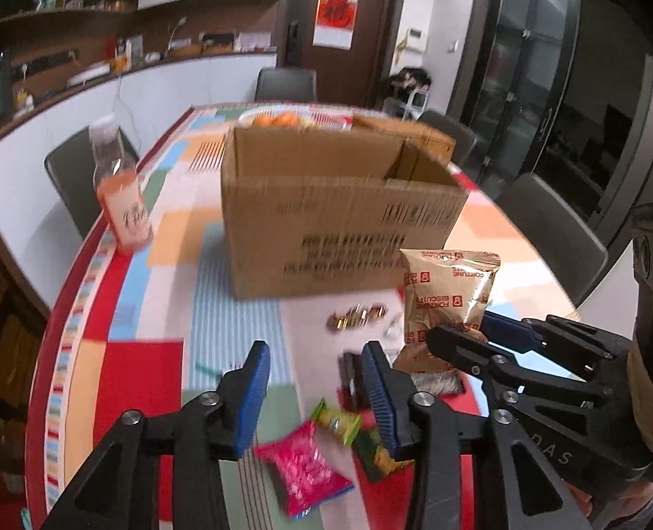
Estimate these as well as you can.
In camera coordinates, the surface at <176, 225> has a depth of 37.5 cm.
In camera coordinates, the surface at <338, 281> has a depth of 29.9 cm.
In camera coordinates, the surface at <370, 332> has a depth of 29.1 cm.
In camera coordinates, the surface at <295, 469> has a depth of 15.9 cm.
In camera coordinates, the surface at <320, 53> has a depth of 184.5 cm.
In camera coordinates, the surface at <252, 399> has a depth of 8.0 cm.
